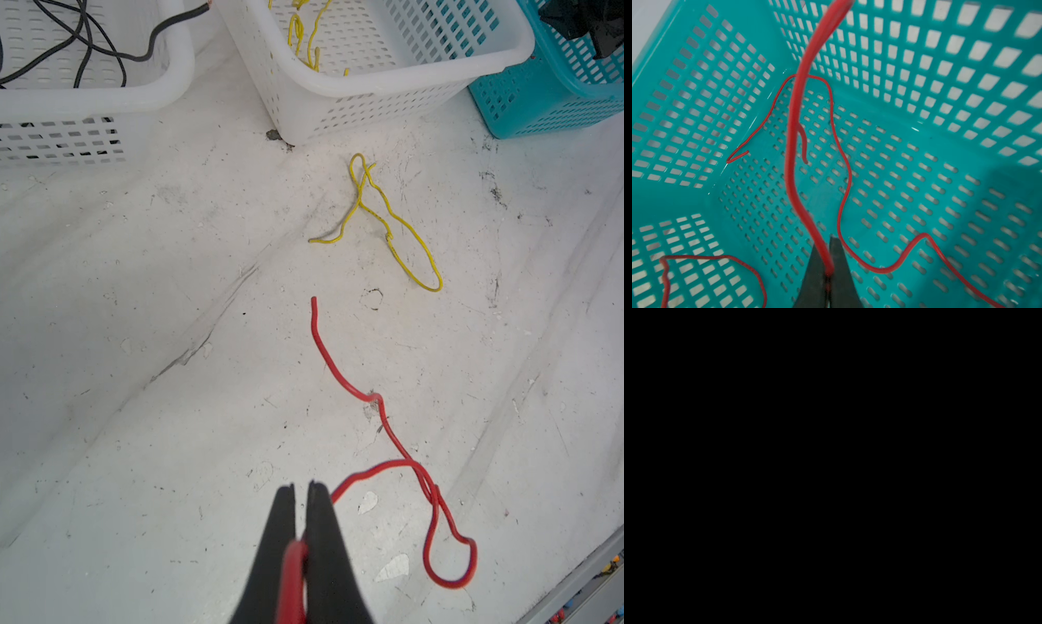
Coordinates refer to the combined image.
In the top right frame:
i need the depth for point x=1008, y=268
Answer in meters. Tell me briefly.
Answer:
About 0.120m from the camera.
Depth reading at point x=747, y=293 (meters)? Answer in a sentence.
Answer:
Point x=747, y=293 sits about 0.152m away.
Point x=759, y=263 to point x=1008, y=268, how far (meters)? Tell me briefly.
Answer:
Around 0.196m.
From this vantage point, how far off is point x=753, y=159 (meters)? Answer in a sentence.
Answer:
The depth is 0.201m.
What is the depth value of point x=682, y=172 (meters)? Answer in a sentence.
Answer:
It's roughly 0.178m from the lens.
Measure the straight-line distance from point x=753, y=159 to point x=747, y=293. Answer in meters. Tell me briefly.
Answer:
0.122m
